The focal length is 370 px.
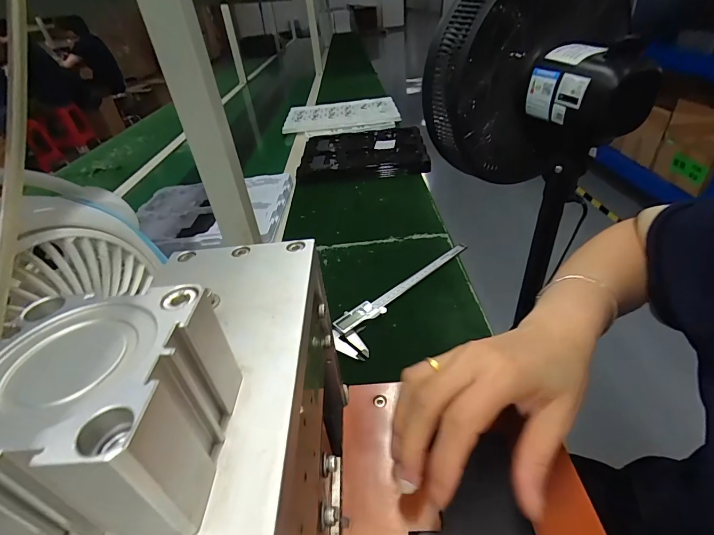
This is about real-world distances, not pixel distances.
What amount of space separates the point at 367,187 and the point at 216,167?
0.429 m

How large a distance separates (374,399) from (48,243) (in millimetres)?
276

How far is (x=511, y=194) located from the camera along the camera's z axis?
833 millimetres

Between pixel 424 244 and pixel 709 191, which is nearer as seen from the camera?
pixel 424 244

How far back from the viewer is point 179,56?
386mm

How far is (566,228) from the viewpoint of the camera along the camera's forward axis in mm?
634

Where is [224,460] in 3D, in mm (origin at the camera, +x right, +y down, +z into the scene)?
(-38, 56, 109)

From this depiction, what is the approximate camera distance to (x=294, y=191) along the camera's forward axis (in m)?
0.835

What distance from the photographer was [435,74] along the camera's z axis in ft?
1.810

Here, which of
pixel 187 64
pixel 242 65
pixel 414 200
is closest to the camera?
pixel 187 64

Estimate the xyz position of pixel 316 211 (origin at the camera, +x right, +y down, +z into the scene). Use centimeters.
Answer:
(-8.2, -11.3, 75.6)

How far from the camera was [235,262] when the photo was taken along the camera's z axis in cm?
19.4

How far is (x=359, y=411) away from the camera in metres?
0.267

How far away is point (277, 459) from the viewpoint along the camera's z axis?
107mm

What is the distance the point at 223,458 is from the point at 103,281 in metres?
0.285

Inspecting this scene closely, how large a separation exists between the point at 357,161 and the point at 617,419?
70.4 centimetres

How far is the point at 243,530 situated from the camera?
9.4 centimetres

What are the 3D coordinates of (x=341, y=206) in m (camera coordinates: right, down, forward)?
(-0.033, -0.125, 0.765)

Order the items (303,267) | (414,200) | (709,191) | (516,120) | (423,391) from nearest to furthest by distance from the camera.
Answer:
(303,267), (423,391), (516,120), (414,200), (709,191)

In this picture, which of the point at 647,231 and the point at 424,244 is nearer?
the point at 647,231

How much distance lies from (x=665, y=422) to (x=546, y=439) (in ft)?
1.484

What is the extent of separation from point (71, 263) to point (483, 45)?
1.839 ft
